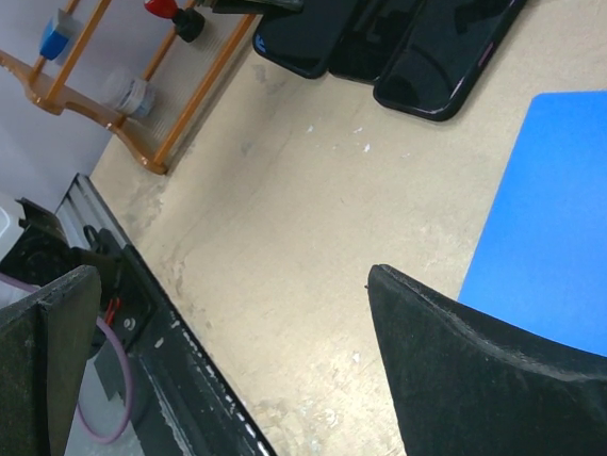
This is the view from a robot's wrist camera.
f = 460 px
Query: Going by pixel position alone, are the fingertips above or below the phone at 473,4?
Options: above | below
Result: below
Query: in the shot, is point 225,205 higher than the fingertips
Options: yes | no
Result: yes
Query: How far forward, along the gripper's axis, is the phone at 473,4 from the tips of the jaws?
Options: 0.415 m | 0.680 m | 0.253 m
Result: 0.253 m
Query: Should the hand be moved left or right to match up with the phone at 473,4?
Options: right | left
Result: right
